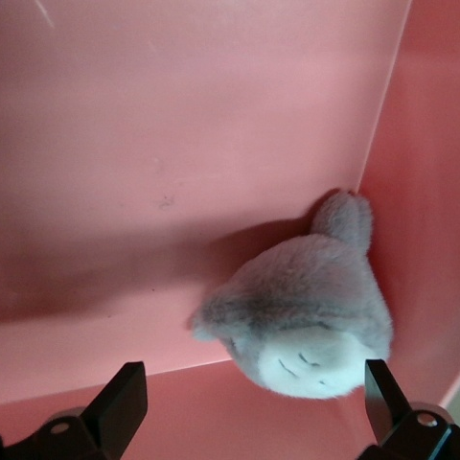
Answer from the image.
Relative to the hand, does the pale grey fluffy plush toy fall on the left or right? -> right
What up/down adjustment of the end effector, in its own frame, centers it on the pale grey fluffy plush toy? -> 24 mm up
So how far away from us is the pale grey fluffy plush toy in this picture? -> 156 mm
